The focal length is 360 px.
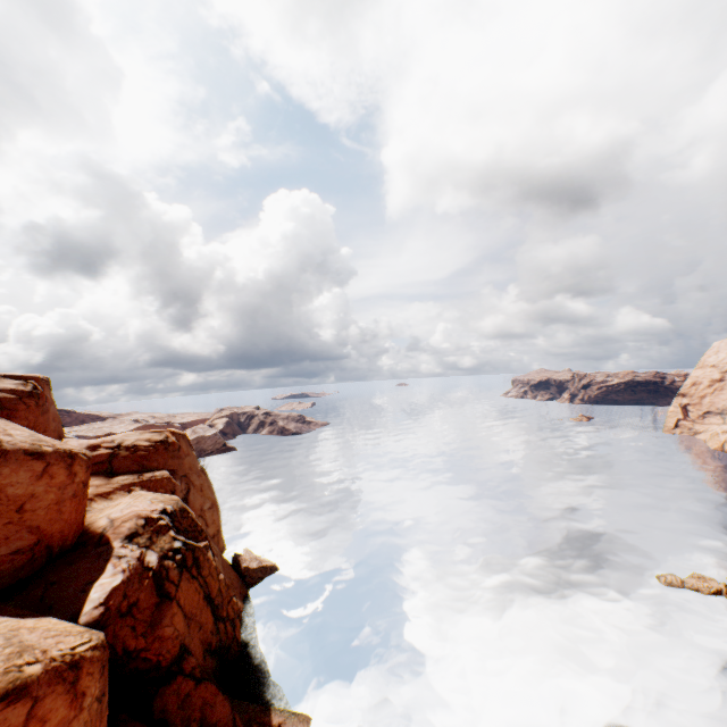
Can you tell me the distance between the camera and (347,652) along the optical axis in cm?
3444

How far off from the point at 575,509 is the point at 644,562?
53.7 ft

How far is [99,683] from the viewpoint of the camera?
1891 centimetres

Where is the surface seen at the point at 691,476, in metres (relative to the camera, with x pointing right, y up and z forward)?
(65.98, -22.76, 73.19)

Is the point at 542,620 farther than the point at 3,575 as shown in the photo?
Yes

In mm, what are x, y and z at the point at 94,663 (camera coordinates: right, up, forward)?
(-13881, -15524, 18781)

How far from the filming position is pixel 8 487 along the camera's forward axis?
24.7 metres

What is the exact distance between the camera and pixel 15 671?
16328 mm

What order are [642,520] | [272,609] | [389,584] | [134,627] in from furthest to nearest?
[642,520], [389,584], [272,609], [134,627]

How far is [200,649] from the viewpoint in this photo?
28641 mm

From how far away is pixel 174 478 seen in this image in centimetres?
4731

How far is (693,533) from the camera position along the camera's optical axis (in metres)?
51.5

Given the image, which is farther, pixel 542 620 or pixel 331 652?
pixel 542 620

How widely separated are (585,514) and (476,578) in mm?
27489

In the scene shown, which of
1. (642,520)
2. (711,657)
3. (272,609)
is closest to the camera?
(711,657)

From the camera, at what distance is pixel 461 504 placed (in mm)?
66812

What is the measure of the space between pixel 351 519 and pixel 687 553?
154 ft

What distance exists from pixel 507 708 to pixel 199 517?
40.8 metres

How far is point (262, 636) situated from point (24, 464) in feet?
90.1

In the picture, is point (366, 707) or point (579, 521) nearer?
point (366, 707)

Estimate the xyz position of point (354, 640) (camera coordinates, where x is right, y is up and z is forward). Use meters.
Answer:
(-0.84, -27.35, 35.94)

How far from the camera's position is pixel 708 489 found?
218 feet

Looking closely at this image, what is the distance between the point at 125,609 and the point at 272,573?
2763cm
